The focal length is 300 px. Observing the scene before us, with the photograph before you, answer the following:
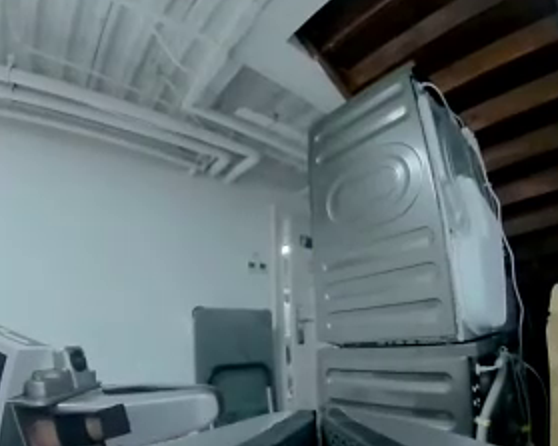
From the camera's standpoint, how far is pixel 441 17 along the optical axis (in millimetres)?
1248

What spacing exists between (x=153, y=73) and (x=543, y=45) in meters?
2.324

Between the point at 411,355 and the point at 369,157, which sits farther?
the point at 369,157

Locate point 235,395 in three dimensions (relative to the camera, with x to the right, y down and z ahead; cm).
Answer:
(-33.5, 117.4, 190.8)

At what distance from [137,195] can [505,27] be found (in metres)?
2.506

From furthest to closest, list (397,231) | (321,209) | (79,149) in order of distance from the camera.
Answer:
1. (79,149)
2. (321,209)
3. (397,231)

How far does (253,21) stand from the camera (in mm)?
1420

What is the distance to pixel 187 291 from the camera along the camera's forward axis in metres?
2.177

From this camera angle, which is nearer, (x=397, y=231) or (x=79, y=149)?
(x=397, y=231)

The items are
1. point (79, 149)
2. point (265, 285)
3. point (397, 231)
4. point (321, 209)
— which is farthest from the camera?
point (265, 285)

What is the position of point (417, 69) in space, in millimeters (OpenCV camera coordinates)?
(436, -521, 887)

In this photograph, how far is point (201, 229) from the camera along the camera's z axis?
7.900ft

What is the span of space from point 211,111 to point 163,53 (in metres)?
0.507

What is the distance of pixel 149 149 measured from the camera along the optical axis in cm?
221.4

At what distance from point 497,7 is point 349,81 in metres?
0.886

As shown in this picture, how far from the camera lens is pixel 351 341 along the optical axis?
0.835m

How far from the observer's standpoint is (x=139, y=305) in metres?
1.957

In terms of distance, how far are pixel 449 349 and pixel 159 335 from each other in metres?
1.890

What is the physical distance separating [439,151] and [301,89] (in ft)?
4.190

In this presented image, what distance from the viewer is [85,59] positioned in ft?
5.995

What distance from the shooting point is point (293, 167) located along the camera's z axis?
9.646 feet

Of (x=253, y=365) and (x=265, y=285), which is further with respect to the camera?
(x=265, y=285)

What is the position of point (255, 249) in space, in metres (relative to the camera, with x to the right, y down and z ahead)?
(-0.210, 0.223, 2.633)
